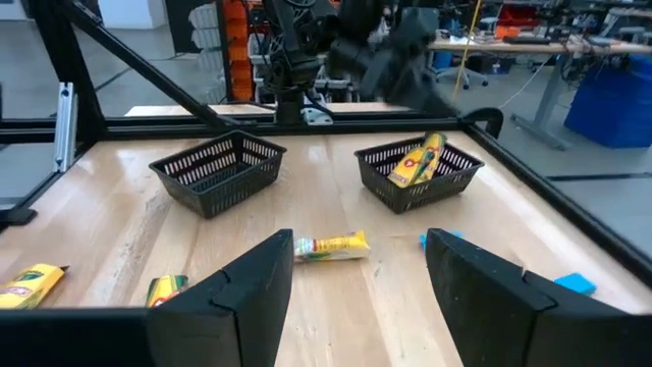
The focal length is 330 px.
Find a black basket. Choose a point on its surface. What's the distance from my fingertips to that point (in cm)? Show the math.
Where the fingertips would meet: at (360, 242), depth ≈ 10.9 cm
Black basket: at (218, 172), depth ≈ 51.4 cm
Ahead = object depth - fingertip depth = 51.4 - 10.9 = 40.5 cm
Right of the fingertips ≈ -18.1 cm
Down from the fingertips ≈ -3.9 cm
Distance = √(ahead² + right² + down²) = √(40.5² + (-18.1)² + (-3.9)²) = 44.5 cm
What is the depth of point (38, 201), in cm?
44.8
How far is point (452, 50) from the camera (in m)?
2.169
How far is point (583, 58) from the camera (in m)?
2.780
